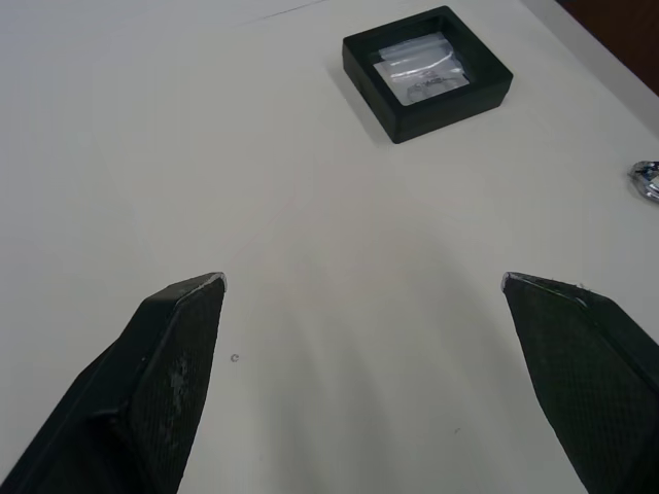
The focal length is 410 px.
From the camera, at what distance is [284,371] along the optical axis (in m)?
0.166

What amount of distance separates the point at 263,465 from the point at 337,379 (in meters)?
0.042

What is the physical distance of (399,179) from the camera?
0.687 feet

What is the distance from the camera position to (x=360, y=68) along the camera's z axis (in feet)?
0.729

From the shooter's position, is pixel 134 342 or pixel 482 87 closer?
pixel 134 342

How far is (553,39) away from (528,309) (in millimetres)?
231

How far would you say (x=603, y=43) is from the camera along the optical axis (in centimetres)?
23.5

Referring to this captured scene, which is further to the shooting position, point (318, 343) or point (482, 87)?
point (482, 87)

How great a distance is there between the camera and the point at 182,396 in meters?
0.071

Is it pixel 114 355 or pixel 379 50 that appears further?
pixel 379 50

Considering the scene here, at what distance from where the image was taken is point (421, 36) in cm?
24.4

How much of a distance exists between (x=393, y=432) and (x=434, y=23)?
0.734 feet

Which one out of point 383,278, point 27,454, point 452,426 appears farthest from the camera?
point 383,278

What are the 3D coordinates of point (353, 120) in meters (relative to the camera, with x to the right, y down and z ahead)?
(0.013, -0.071, 0.231)

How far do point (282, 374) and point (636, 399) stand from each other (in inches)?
5.03

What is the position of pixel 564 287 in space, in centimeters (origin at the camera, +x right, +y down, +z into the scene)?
(4.7, 0.9, 8.1)

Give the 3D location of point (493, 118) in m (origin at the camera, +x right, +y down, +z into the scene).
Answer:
(0.091, -0.070, 0.224)

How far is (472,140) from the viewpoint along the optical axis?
21.9 cm

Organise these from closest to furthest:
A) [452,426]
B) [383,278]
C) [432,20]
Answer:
[452,426] < [383,278] < [432,20]

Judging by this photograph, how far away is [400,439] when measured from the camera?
149 millimetres

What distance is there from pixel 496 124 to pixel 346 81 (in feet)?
0.299

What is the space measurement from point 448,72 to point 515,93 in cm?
4.0

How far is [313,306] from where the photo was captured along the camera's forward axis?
178mm
